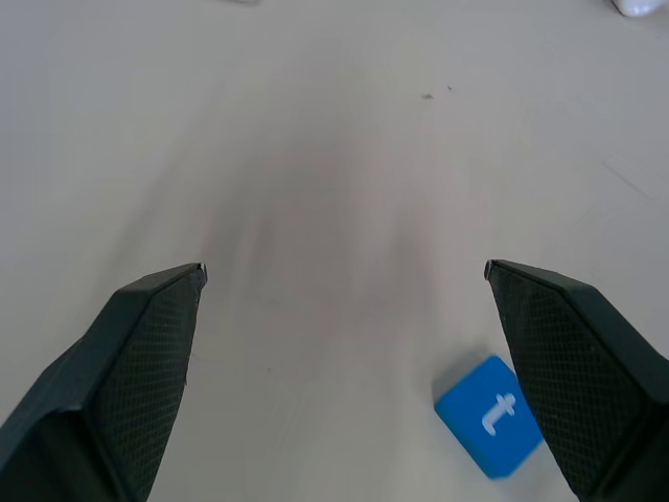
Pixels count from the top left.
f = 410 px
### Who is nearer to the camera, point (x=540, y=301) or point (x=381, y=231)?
point (x=540, y=301)

